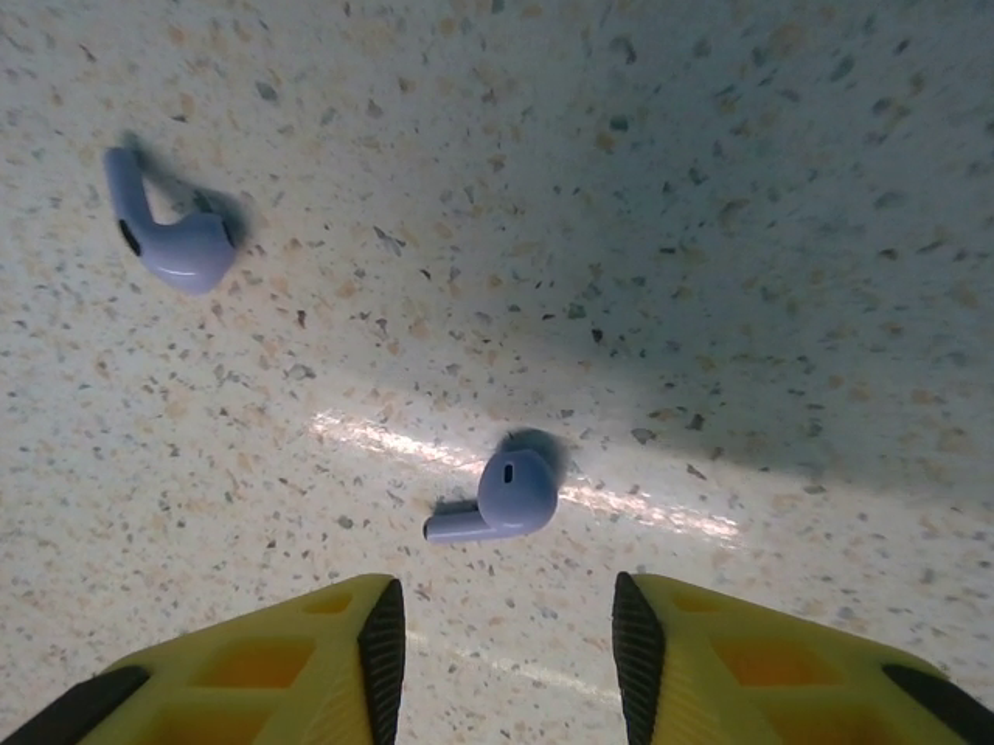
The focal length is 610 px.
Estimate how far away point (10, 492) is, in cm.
16.6
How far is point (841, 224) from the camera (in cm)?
9.4
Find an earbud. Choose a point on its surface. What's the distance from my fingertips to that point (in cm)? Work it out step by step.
Where the fingertips would meet: at (508, 604), depth ≈ 9.3 cm
Earbud: at (188, 252), depth ≈ 11.3 cm
Forward = object depth - fingertip depth = 11.3 - 9.3 = 2.0 cm
Right of the fingertips ≈ -5.9 cm
Down from the fingertips ≈ -5.8 cm
Distance = √(forward² + right² + down²) = √(2.0² + (-5.9)² + (-5.8)²) = 8.5 cm
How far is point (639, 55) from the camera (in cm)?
9.3
